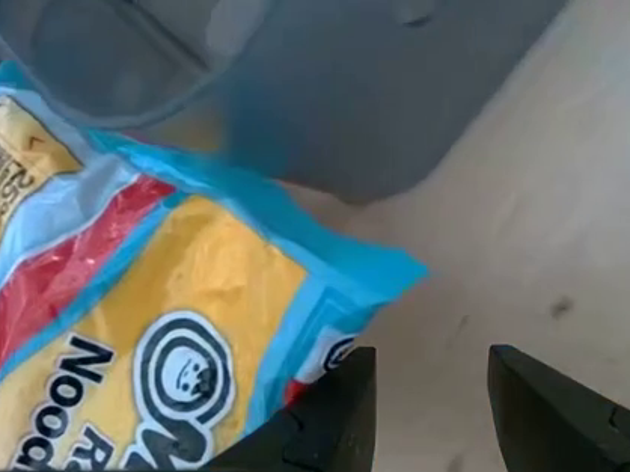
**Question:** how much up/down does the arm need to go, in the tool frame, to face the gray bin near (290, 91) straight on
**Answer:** up by 5.8 centimetres

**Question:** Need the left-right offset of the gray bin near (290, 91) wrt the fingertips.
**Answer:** left by 3.7 centimetres

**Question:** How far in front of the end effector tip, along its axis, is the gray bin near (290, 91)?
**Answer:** 5.5 centimetres

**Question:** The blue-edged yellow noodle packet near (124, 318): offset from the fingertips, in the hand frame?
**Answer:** left by 5.6 centimetres, up by 1.9 centimetres, back by 1.8 centimetres

